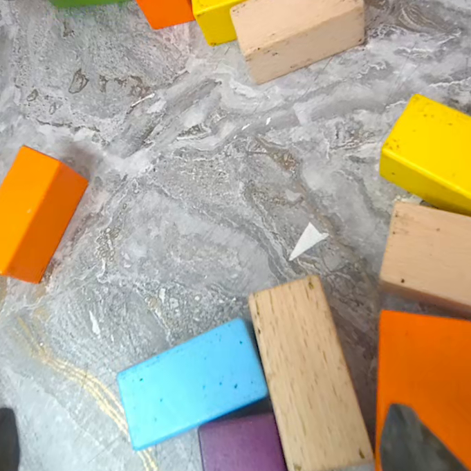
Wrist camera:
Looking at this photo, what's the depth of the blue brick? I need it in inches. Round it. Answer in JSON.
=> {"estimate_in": 7}
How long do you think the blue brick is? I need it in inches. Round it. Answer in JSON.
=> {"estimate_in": 2}
